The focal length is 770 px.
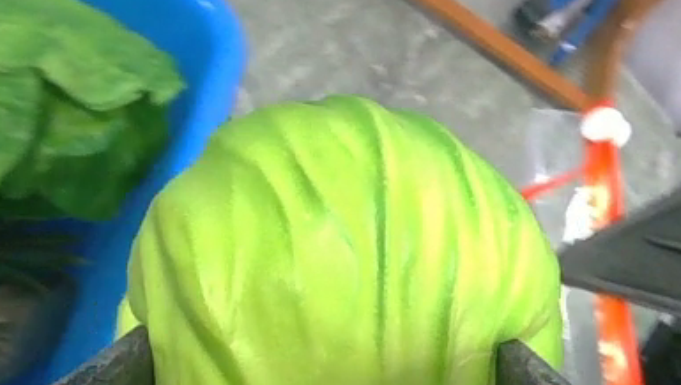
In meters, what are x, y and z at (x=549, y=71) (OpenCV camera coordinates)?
(0.187, -0.107, 0.688)

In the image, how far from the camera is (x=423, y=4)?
663 millimetres

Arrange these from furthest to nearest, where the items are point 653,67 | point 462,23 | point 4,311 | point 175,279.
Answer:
1. point 653,67
2. point 462,23
3. point 4,311
4. point 175,279

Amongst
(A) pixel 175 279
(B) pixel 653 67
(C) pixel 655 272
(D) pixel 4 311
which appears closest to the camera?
(A) pixel 175 279

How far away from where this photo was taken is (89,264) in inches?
15.81

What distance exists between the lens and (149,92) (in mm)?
349

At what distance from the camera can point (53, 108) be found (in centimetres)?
32.5

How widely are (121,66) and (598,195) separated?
0.692 ft

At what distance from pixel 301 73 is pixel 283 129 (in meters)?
0.46

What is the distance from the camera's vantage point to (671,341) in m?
0.62

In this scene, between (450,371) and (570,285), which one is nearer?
(450,371)

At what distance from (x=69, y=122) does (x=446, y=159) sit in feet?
0.78

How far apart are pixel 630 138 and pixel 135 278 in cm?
69.4

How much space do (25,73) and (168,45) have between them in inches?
4.56

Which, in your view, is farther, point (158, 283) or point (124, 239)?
point (124, 239)

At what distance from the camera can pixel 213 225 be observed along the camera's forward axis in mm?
125

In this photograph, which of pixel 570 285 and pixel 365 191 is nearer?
pixel 365 191

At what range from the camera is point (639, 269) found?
0.936 feet

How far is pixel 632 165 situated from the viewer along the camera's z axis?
728mm

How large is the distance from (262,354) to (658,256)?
0.21 m

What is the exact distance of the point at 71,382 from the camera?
0.362 ft

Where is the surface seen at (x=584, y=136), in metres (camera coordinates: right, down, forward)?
(0.097, -0.022, 0.304)

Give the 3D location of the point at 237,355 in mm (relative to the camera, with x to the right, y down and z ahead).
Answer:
(-16, 25, 116)
